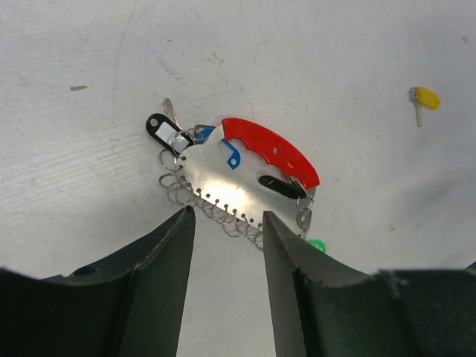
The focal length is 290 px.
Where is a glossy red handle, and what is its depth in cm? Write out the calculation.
Position in the image: (275, 149)
Endpoints: (223, 119), (318, 177)
Size in the image = √((318 - 223)² + (177 - 119)²) = 111 px
Actual size ≈ 11.3 cm
Depth = focal length · actual size / size in the image = 290 · 11.3 / 111 = 29.5 cm
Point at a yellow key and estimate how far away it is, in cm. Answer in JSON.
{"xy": [422, 97], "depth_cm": 38.4}
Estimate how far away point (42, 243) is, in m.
0.225
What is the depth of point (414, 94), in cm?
38.4
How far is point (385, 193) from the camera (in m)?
0.362
